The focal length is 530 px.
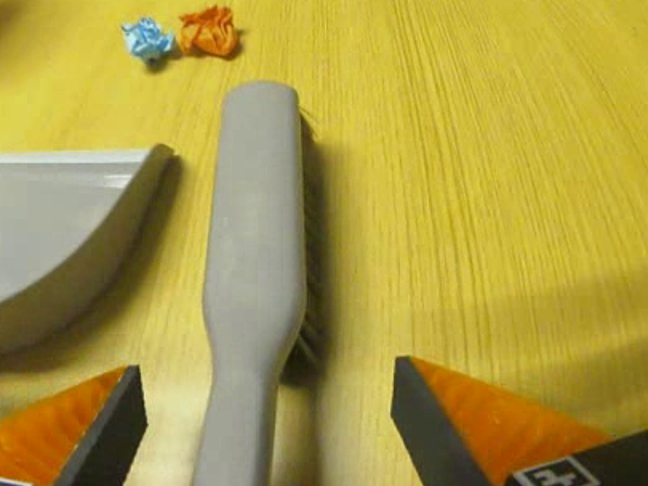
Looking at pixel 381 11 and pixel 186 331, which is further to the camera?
pixel 381 11

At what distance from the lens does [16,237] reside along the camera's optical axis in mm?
231

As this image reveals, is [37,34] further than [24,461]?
Yes

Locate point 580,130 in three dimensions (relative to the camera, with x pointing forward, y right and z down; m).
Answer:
(0.247, 0.141, -0.062)

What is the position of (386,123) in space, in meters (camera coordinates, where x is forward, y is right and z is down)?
(0.258, 0.034, -0.069)

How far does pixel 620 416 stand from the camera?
16.8 cm

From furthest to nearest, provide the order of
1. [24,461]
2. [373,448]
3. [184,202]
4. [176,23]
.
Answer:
[176,23], [184,202], [373,448], [24,461]

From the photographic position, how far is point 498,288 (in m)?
0.204

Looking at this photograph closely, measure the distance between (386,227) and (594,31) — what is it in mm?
235

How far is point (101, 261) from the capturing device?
0.664 ft

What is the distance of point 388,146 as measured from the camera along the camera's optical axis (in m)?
0.249

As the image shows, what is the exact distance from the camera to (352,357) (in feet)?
0.632

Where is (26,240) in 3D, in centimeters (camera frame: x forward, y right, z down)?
(23.0, -15.1, 0.4)

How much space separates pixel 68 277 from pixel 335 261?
111 mm

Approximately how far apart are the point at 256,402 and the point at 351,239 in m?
0.101

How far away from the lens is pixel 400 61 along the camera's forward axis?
28.6 cm

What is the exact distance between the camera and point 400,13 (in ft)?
1.029

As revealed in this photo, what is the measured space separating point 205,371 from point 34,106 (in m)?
0.239

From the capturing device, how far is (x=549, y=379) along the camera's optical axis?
7.14 inches

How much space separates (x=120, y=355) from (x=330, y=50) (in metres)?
0.233

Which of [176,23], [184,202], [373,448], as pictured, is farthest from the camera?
[176,23]

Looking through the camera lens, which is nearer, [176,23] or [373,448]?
[373,448]

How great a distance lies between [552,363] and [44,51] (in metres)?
0.406
